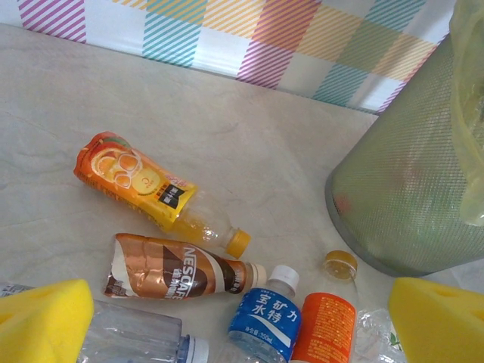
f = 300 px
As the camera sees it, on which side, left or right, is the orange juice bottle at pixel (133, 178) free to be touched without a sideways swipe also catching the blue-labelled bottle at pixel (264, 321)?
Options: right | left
left

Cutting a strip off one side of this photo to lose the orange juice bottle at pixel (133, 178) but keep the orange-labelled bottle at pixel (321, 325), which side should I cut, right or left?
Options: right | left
left

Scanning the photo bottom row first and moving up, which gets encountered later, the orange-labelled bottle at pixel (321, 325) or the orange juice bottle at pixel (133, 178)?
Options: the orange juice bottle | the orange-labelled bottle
the orange juice bottle

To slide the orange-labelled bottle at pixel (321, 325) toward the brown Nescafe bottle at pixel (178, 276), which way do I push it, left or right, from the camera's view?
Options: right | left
left

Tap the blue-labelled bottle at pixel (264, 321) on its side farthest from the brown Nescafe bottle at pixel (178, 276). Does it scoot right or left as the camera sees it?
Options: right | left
left

